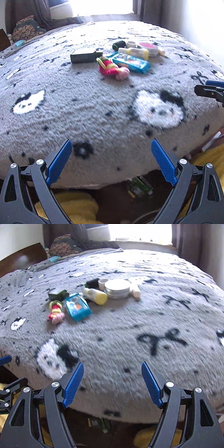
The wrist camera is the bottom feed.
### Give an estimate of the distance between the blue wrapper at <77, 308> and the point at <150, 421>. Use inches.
approximately 10.1 inches

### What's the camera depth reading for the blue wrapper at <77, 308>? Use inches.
approximately 8.8 inches

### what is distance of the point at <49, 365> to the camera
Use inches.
approximately 6.2 inches

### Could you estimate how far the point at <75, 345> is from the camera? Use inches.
approximately 6.6 inches

